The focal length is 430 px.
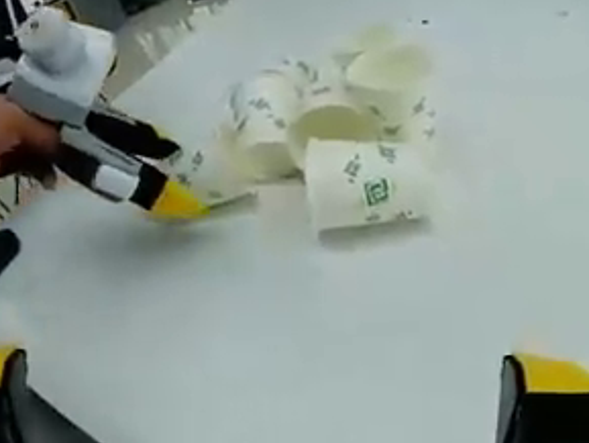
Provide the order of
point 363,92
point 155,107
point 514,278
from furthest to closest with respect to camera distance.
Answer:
point 155,107 → point 363,92 → point 514,278

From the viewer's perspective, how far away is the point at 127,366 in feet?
0.983

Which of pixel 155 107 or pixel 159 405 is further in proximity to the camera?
pixel 155 107

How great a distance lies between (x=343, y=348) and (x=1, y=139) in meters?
0.275

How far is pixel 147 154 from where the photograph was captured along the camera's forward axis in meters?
0.380

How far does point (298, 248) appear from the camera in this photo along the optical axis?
1.098 ft

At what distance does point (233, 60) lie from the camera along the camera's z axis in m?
0.646

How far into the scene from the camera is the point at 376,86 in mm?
311

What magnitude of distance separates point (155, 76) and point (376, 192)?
0.575 metres

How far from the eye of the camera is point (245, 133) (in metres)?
0.376

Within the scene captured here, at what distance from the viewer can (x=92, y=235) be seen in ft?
1.406

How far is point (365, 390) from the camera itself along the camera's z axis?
24.0 cm

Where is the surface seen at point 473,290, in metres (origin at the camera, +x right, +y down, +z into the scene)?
(0.116, 0.048, 0.260)

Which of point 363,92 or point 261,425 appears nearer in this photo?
point 261,425

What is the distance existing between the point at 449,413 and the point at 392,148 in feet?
0.591

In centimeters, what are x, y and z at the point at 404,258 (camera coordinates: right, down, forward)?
(7.8, 2.7, 29.7)

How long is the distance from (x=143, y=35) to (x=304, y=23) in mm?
3768

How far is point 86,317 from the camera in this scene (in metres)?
0.348

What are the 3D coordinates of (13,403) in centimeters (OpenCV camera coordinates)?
(-6.5, 4.7, 8.1)

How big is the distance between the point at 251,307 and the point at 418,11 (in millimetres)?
504

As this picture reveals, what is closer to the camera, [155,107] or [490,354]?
[490,354]

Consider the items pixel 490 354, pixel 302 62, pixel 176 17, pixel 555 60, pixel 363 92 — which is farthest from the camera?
pixel 176 17

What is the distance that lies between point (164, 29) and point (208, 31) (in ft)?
11.085
